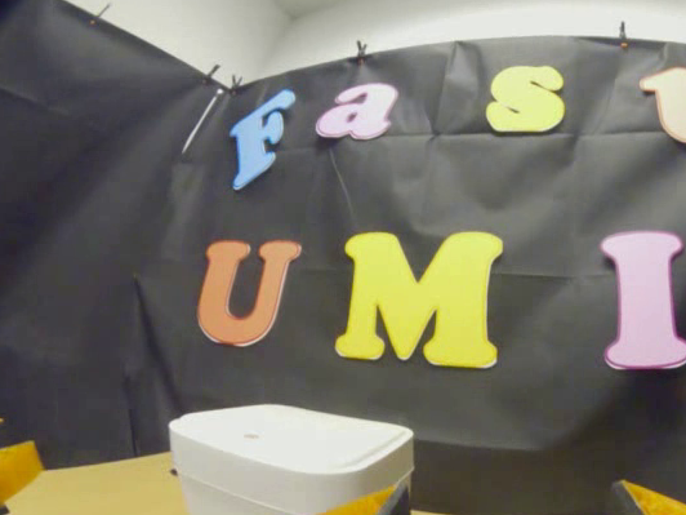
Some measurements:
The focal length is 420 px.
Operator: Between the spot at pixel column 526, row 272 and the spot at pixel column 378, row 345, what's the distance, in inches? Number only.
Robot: 14.0
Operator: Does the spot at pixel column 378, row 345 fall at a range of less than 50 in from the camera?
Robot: Yes.
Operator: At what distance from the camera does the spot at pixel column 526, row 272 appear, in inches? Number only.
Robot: 29.5
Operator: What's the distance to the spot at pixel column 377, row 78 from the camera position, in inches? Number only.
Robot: 45.9
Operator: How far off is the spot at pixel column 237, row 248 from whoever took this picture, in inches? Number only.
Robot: 44.7
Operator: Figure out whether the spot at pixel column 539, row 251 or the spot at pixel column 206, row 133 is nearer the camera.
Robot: spot at pixel column 539, row 251
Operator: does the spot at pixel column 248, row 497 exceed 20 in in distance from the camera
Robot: No.
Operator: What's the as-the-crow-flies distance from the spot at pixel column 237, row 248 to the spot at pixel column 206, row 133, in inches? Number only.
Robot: 24.8
